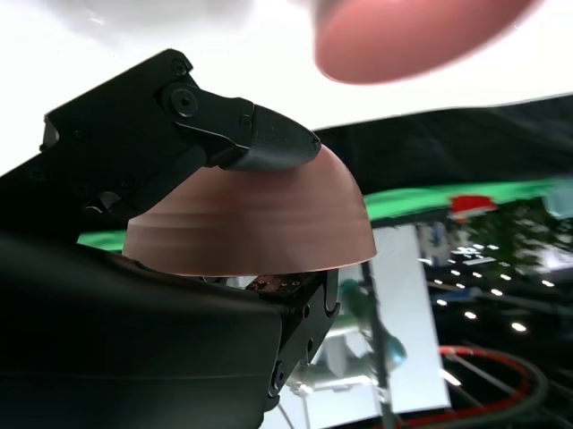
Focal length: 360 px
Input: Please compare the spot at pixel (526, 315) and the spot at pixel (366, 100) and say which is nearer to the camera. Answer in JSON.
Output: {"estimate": "spot at pixel (366, 100)"}
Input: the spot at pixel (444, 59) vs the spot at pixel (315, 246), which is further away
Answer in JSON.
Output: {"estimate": "spot at pixel (444, 59)"}
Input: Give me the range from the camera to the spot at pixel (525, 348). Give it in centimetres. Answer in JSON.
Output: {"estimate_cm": 434}
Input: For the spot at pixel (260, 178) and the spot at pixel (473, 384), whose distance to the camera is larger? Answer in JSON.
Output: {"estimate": "spot at pixel (473, 384)"}
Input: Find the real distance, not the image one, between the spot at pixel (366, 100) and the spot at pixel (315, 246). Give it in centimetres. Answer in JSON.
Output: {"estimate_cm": 37}
